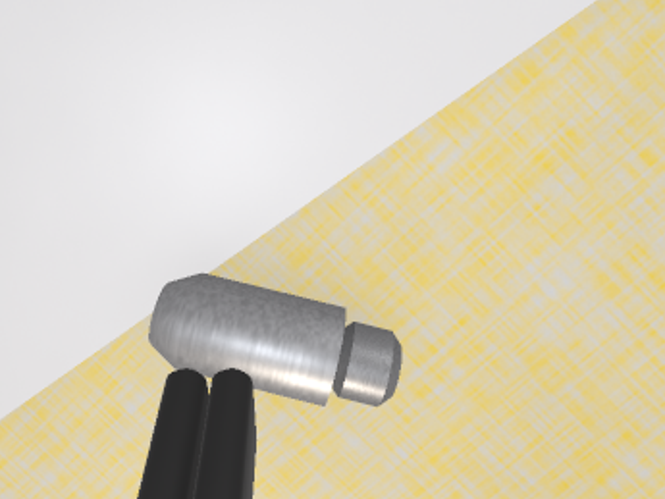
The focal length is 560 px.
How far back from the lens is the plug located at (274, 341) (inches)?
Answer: 4.7in
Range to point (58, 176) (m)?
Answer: 0.133m
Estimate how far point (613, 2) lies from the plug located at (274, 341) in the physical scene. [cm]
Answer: 10.4cm
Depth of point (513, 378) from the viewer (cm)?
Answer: 14.4cm
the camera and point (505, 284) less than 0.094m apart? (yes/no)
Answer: no
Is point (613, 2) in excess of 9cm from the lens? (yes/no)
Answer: yes
